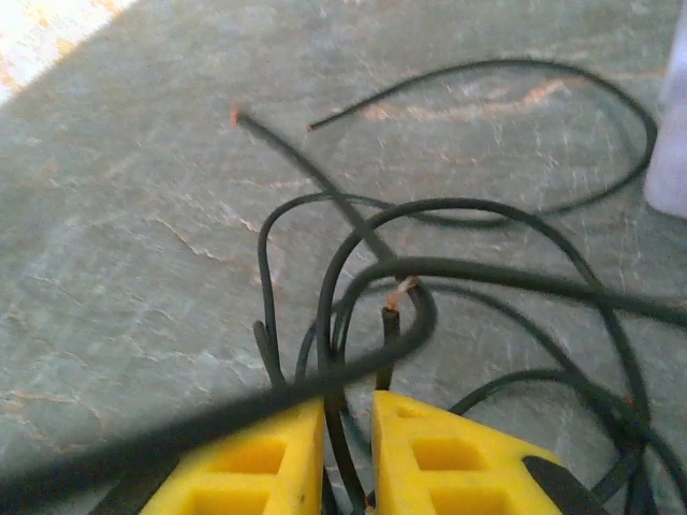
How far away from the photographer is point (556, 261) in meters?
0.14

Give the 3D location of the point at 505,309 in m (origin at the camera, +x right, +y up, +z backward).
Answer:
(0.050, -0.018, -0.133)

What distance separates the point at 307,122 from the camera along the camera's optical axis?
0.733 feet

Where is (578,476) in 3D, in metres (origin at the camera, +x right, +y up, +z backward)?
(0.058, -0.056, -0.104)

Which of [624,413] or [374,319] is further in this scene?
[374,319]

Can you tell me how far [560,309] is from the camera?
0.419 ft

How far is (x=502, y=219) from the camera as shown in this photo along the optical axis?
152 mm

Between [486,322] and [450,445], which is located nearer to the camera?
[450,445]

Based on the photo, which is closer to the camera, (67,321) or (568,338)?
(568,338)

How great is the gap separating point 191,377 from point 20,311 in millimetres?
124

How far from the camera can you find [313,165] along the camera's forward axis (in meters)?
0.20

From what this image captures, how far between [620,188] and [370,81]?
0.14 m

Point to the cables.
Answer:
(516,278)

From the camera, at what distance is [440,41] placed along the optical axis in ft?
0.74

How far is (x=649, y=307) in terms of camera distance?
4.67 inches

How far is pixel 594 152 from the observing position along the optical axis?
0.15 metres

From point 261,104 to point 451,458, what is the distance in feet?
0.74

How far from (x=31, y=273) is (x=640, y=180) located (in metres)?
0.29
